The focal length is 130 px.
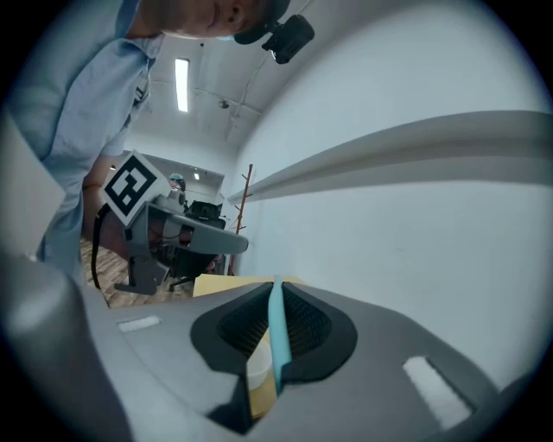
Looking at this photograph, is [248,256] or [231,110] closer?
[248,256]

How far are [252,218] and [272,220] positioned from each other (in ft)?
1.717

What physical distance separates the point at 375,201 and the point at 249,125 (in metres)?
3.117

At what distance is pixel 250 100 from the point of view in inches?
75.92

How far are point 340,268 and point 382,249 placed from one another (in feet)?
0.725

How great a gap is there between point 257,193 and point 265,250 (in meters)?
0.806

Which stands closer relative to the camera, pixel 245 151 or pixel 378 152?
pixel 378 152

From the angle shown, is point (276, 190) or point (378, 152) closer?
point (378, 152)

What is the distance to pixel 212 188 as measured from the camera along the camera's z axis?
433.4 cm

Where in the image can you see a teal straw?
[278,337]

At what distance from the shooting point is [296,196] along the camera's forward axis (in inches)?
38.27

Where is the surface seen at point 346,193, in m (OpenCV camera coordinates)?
(0.351, -0.128, 0.623)

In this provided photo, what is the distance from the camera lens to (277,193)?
122.2 centimetres

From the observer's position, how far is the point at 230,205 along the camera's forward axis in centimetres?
299.0

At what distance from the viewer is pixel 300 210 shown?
2.981 feet

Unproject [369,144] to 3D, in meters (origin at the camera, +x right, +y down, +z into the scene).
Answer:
(0.392, -0.317, 0.448)

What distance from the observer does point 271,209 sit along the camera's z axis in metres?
1.268

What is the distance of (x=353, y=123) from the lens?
451 millimetres
